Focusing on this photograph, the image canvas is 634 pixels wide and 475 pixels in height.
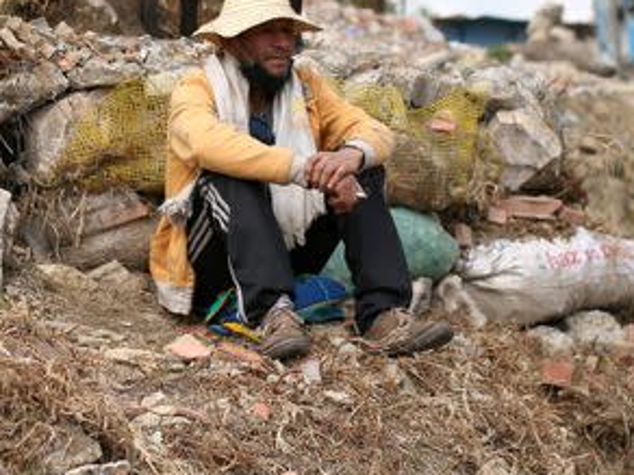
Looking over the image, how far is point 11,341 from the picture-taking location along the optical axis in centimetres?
412

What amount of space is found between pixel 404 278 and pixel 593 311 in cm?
138

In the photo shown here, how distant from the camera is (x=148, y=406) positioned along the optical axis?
4008 mm

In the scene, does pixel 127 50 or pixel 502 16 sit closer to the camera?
pixel 127 50

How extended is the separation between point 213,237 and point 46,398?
1.18 m

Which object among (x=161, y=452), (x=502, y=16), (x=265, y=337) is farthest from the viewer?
(x=502, y=16)

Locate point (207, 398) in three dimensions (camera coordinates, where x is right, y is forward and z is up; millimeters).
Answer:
(-341, 4150, -496)

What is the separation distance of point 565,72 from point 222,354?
7818 millimetres

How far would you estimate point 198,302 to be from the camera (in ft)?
16.0

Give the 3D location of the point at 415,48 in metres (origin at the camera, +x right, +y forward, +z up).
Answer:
(0.81, 10.94, 1.55)

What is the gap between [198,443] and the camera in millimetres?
3783

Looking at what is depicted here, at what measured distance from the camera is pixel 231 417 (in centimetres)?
401

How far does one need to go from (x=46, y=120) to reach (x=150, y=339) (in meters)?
1.25

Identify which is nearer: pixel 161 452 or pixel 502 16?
pixel 161 452

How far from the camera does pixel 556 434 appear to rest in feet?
15.1

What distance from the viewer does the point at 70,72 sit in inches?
219

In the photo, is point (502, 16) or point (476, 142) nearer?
point (476, 142)

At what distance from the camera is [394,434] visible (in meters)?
4.22

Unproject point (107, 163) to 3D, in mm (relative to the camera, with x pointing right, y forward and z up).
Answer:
(-850, 5362, 299)

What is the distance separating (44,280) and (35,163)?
58 cm

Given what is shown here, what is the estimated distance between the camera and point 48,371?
12.5 ft

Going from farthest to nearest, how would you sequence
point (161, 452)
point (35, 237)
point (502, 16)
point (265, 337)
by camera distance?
point (502, 16) → point (35, 237) → point (265, 337) → point (161, 452)

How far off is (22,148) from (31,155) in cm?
7
